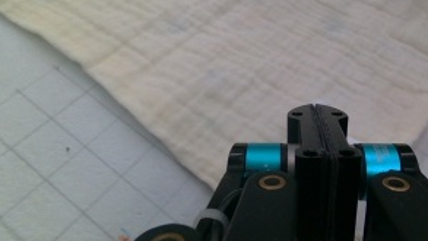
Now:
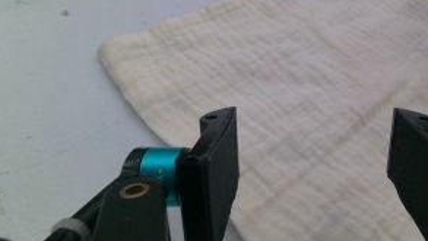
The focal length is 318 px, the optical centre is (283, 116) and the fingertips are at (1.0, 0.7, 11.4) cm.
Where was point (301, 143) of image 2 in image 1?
[179, 17]
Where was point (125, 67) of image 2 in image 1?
out of view
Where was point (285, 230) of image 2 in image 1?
[158, 86]
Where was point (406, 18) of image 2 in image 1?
out of view
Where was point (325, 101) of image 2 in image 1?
out of view
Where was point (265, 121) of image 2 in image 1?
[141, 3]
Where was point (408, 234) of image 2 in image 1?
[285, 79]
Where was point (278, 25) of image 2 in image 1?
out of view
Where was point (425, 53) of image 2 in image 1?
out of view
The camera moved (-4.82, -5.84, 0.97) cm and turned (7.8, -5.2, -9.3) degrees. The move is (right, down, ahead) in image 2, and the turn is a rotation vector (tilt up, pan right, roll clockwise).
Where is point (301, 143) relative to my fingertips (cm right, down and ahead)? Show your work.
Same point in image 1: (179, 17)
Lens distortion: small
Without the rotation = (179, 17) rotated by (-7.8, 5.2, 9.3) degrees = (226, 52)
Shift in y = 52 − 143 = -91 px
Pixels from centre = 52 − 116 = -64 px
Depth = (focal length × move down − pixels from centre × move ahead) ÷ shift = (318 × (-5.84) − (-64) × 0.97) ÷ (-91) = (-1857.12 − (-62.08)) ÷ (-91) = -1795.04 ÷ (-91) = 19.7 cm
Right of the camera = (x − centre x) × depth ÷ focal length = (301 − 283) × 19.7 ÷ 318 = 1.1 cm
Down from the camera = (y − centre y) × depth ÷ focal length = (143 − 116) × 19.7 ÷ 318 = 1.7 cm
From the fingertips = (right, down, depth) − fingertips = (1.1, 1.7, 19.7) − (1.0, 0.7, 11.4) = (0.1, 1.0, 8.3) cm
Is that point where the fingertips would close? no
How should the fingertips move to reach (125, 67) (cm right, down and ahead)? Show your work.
Same point in image 1: out of view, so can't triangulate
Estimated depth ≈ 21.1 cm
Right of the camera = (x − centre x) × depth ÷ focal length = (125 − 283) × 21.1 ÷ 318 = -10.5 cm
Down from the camera = (y − centre y) × depth ÷ focal length = (67 − 116) × 21.1 ÷ 318 = -3.3 cm
From the fingertips = (right, down, depth) − fingertips = (-10.5, -3.3, 21.1) − (1.0, 0.7, 11.4) = (-11.5, -4.0, 9.7) cm
Is that point where the fingertips would close? no
